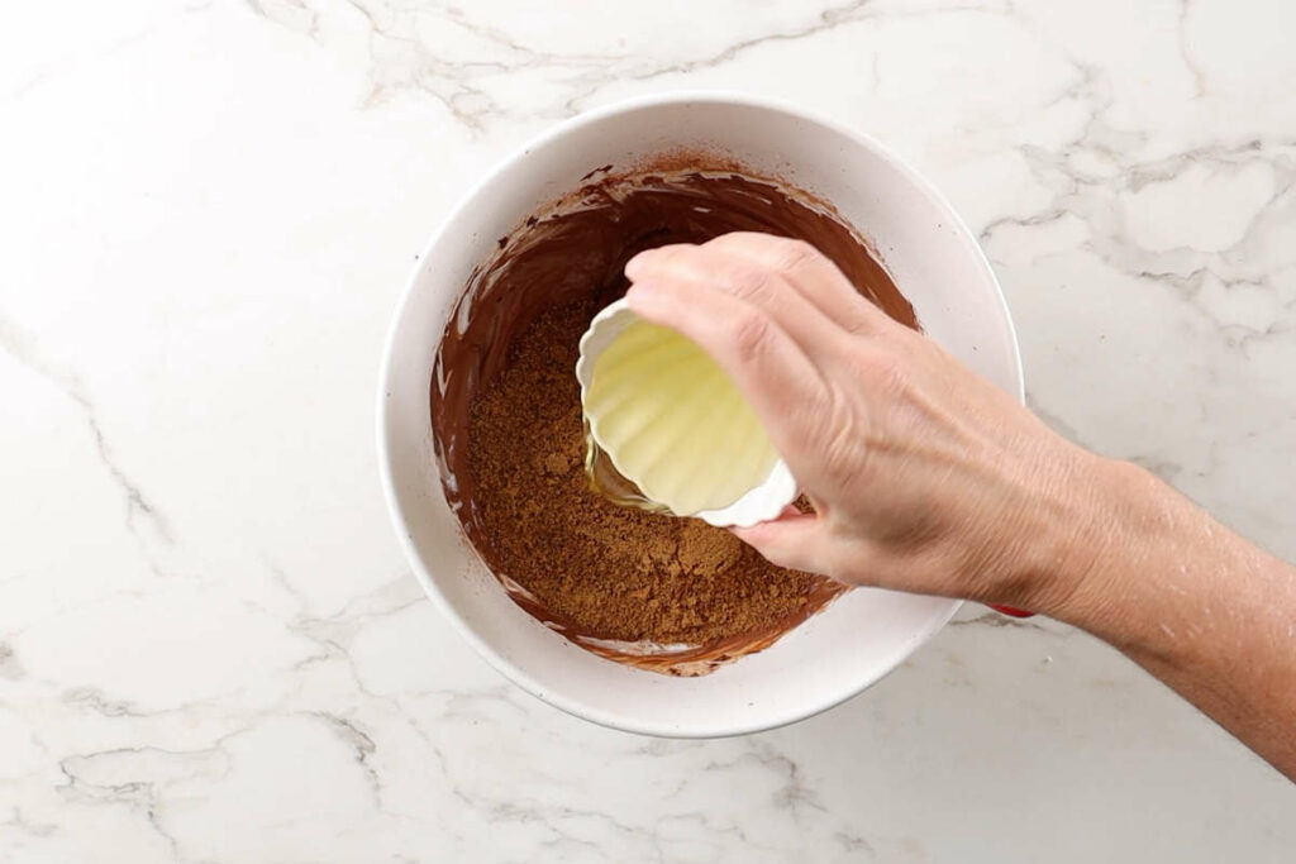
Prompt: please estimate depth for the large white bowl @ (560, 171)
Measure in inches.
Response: 24.6

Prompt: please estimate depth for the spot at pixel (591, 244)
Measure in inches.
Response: 26.4

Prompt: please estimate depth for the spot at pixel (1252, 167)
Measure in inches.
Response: 27.6

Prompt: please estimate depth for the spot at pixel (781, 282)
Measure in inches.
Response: 20.9

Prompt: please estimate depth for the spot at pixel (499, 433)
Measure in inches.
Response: 26.3

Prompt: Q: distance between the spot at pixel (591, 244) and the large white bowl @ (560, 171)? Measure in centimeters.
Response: 5.3

